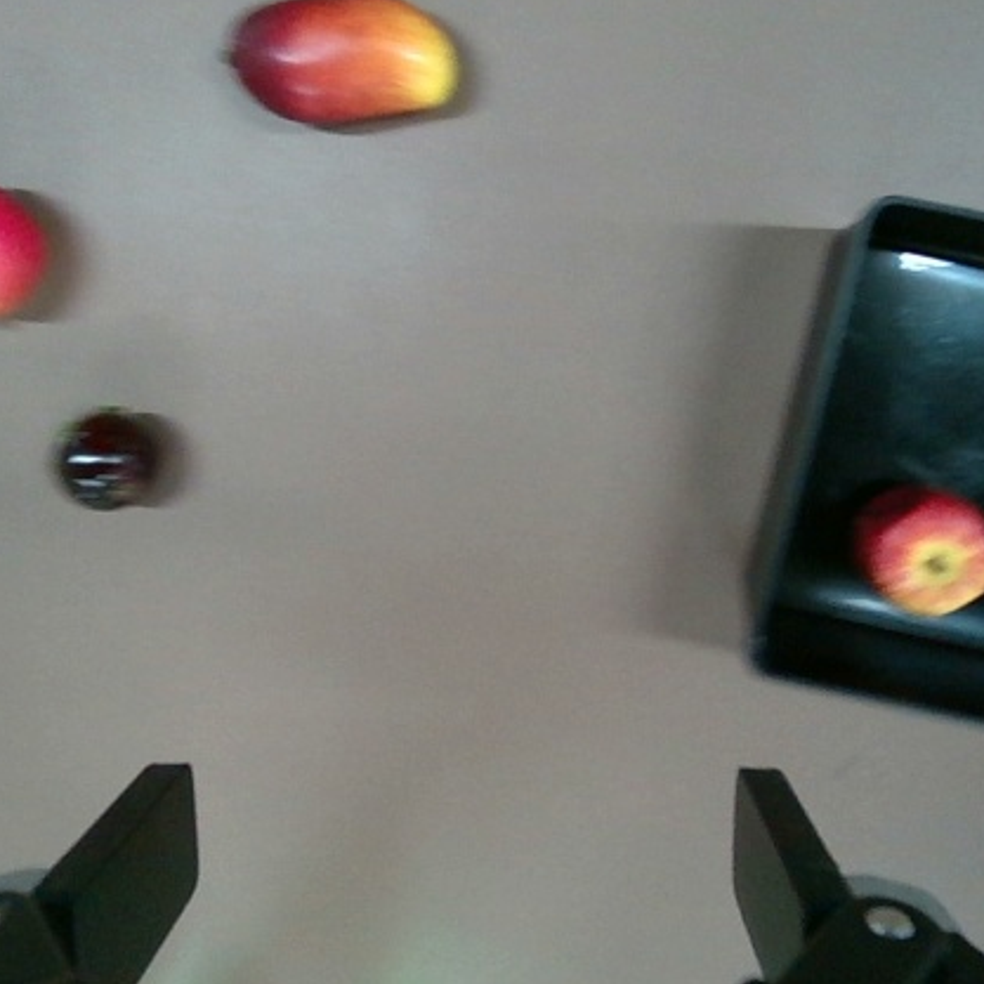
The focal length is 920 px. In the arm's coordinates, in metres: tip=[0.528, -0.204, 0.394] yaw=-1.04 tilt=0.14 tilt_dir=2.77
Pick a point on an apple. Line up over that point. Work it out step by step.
Apple: pixel (926, 550)
Where the gripper would land: (578, 457)
Gap right in the image ≈ 0.186 m
Gap up in the image ≈ -0.039 m
Image right, in the arm's axes = (cos(yaw), sin(yaw)) = (cos(-1.04), sin(-1.04)) = (0.506, -0.862)
Image up, in the arm's axes = (-sin(yaw), cos(yaw)) = (0.862, 0.506)
Move = gap right × image right + gap up × image up = 0.186 × (0.506, -0.862) + (-0.039) × (0.862, 0.506) = (0.060, -0.180) m
New position = tip + move = (0.528, -0.204) + (0.060, -0.180) = (0.588, -0.384) m
Length of the move = √(0.060² + (-0.180)²) = 0.190 m
Already lined up (within 0.02 m)? 0.190 ≥ 0.02, so no
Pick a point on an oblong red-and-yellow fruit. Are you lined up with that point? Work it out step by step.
Oblong red-and-yellow fruit: pixel (343, 57)
Where the gripper would land: (578, 457)
Gap right in the image ≈ -0.116 m
Gap up in the image ≈ 0.219 m
Image right, in the arm's axes = (cos(yaw), sin(yaw)) = (cos(-1.04), sin(-1.04)) = (0.506, -0.862)
Image up, in the arm's axes = (-sin(yaw), cos(yaw)) = (0.862, 0.506)
Move = gap right × image right + gap up × image up = -0.116 × (0.506, -0.862) + 0.219 × (0.862, 0.506) = (0.130, 0.211) m
New position = tip + move = (0.528, -0.204) + (0.130, 0.211) = (0.658, 0.007) m
Length of the move = √(0.130² + 0.211²) = 0.248 m
Lined up (within 0.02 m)? 0.248 ≥ 0.02, so no
